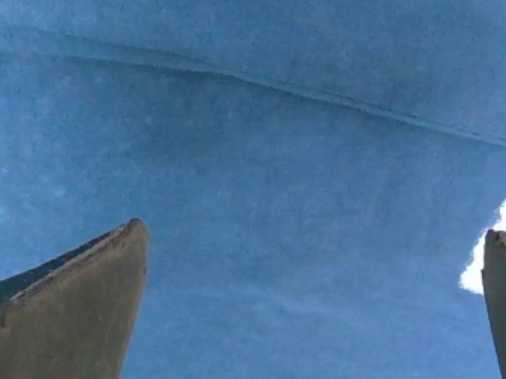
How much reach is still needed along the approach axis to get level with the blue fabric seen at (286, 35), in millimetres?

72 millimetres

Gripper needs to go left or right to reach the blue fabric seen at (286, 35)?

left

